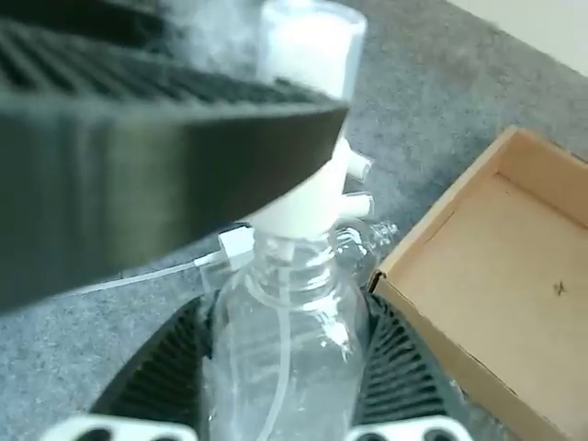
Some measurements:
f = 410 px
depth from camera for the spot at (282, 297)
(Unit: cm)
The spot at (282, 297) sits about 9.9 cm away.
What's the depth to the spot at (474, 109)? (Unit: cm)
It's about 34.0 cm away.
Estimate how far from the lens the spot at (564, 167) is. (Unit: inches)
10.5 in or so.
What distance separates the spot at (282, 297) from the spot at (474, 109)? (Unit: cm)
That's roughly 30.1 cm.
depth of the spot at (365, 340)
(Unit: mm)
It's 106 mm away.
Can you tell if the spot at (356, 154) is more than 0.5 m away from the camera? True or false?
false
